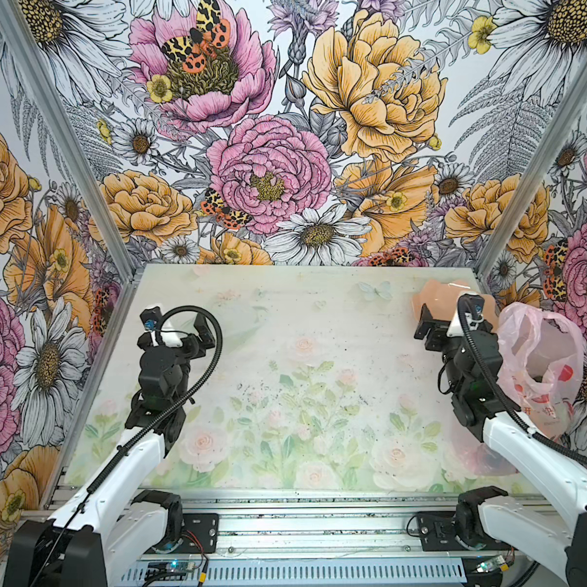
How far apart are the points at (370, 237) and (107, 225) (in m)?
0.805
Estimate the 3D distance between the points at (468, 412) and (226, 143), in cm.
82.2
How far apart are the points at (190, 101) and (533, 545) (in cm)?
106.5
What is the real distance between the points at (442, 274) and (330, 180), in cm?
52.1
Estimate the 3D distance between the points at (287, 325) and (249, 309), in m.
0.138
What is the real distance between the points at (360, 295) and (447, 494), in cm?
59.2
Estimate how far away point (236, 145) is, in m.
0.953
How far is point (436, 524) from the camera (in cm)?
75.7
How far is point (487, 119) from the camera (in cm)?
91.0
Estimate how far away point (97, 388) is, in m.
0.973
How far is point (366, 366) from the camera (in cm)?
101.1
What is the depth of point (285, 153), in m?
0.971
